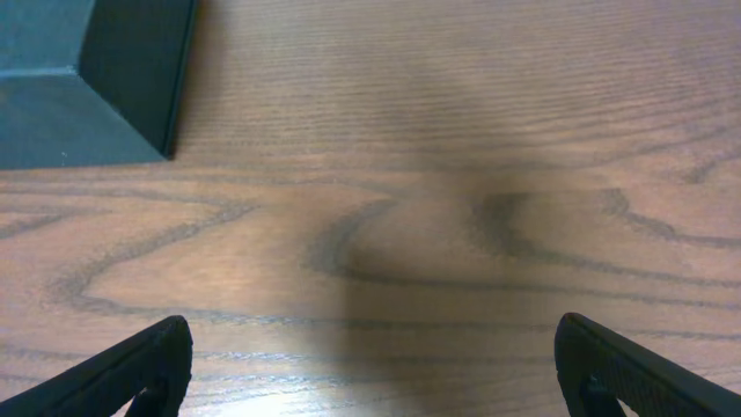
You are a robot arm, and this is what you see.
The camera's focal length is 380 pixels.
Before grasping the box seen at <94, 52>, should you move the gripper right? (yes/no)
no

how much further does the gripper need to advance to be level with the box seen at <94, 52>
Depth-wise, along the approach, the box seen at <94, 52> lies in front of the fingers by 4.3 inches.

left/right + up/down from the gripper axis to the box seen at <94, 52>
The in-plane displacement from the gripper axis to the box seen at <94, 52> amounts to 4.9 inches to the left and 2.5 inches up.

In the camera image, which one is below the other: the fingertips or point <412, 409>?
Point <412, 409> appears below the fingertips in the camera image.

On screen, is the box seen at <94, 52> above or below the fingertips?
The box seen at <94, 52> appears above the fingertips in the camera image.

